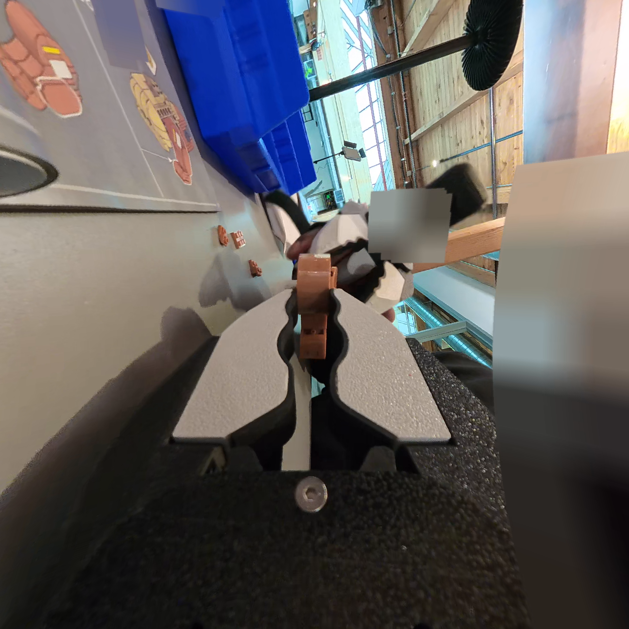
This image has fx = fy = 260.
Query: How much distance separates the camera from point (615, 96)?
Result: 1.596 m
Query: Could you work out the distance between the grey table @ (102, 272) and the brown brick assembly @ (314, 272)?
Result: 0.085 m
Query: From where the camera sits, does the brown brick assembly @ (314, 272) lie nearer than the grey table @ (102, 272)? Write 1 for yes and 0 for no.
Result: 0
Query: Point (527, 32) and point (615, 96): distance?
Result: 0.656 m
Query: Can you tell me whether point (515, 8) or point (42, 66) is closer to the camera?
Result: point (42, 66)
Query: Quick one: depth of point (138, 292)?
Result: 0.115 m
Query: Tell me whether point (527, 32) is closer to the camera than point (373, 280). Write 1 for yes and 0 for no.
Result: 0
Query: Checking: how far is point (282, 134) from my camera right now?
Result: 0.414 m
